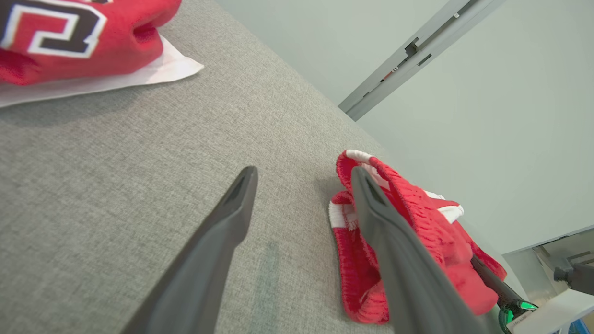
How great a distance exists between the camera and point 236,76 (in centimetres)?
21.1

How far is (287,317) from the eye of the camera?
0.421 ft

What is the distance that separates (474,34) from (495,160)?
396 mm

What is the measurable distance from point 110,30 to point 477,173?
90.9 centimetres

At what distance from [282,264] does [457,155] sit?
0.746 m

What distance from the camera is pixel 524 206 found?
2.577 feet

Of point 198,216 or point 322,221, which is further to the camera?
point 322,221

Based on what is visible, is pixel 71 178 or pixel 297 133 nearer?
pixel 71 178

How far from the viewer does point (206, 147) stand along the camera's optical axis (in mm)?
151

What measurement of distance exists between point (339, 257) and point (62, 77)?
185 millimetres

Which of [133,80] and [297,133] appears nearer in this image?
[133,80]

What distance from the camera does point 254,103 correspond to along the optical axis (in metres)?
0.207

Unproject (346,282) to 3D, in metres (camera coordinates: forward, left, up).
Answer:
(0.157, -0.033, -0.077)

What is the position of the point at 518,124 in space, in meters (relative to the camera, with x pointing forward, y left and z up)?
(0.604, -0.593, 0.113)

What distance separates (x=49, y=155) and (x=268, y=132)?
133mm

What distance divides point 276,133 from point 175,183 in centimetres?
9.6

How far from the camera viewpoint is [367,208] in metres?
0.082

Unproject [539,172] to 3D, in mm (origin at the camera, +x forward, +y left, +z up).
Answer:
(689, -748, -18)

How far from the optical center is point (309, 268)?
0.500ft

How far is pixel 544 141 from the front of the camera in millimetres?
622

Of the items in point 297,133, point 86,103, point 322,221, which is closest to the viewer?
point 86,103

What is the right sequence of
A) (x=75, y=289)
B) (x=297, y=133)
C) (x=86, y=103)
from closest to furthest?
(x=75, y=289) → (x=86, y=103) → (x=297, y=133)

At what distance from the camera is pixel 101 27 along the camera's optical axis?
0.089 meters
